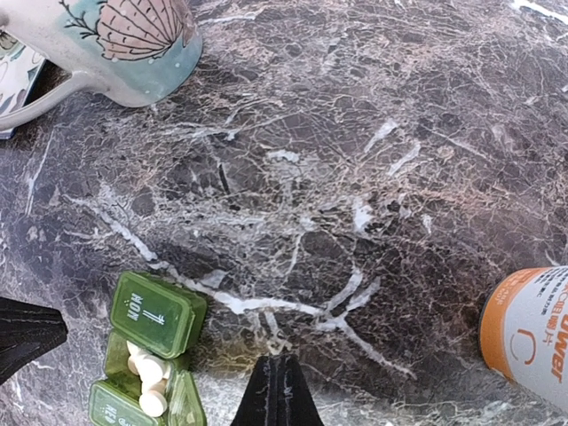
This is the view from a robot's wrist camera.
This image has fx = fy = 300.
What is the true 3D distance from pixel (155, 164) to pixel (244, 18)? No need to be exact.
11cm
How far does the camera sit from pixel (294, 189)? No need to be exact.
14cm
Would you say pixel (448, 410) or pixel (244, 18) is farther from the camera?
pixel (244, 18)
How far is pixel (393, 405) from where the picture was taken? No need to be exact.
11cm
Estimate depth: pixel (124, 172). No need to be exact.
16cm
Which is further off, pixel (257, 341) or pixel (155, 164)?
pixel (155, 164)
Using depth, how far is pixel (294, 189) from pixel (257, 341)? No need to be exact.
7cm
